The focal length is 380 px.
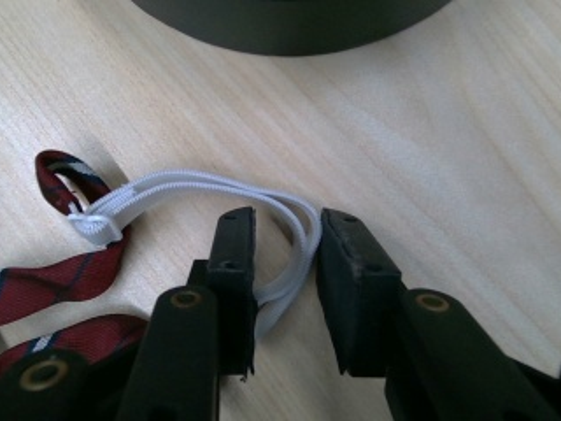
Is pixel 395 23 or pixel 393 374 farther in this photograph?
pixel 395 23

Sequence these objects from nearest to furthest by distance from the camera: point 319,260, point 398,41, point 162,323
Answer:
point 162,323 < point 319,260 < point 398,41

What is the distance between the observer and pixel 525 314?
0.368 ft

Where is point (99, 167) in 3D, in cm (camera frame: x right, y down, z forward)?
(-5.5, -1.3, 11.1)

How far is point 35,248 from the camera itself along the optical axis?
0.11 metres

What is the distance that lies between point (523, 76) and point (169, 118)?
10.6 centimetres

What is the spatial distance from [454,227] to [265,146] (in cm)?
5.9

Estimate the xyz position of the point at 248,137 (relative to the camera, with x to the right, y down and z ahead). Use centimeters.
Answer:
(-1.0, -2.2, 11.3)

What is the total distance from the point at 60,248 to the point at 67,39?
6.5 centimetres

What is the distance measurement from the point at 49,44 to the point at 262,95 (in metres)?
0.07

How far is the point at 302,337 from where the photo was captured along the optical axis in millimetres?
111

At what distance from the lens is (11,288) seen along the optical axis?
0.10 meters

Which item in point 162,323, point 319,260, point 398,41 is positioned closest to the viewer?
point 162,323

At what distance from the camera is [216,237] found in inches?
3.15

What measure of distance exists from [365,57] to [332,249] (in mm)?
66

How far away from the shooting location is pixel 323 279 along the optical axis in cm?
8.8

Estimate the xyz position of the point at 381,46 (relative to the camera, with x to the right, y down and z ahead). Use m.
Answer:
(0.030, -0.049, 0.117)

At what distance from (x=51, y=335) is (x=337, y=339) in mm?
79

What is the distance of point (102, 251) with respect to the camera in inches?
4.02

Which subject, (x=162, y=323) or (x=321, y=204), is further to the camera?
(x=321, y=204)

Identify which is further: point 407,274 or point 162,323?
point 407,274

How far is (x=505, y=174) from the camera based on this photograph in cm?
11.7

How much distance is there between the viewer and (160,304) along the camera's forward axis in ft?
0.21
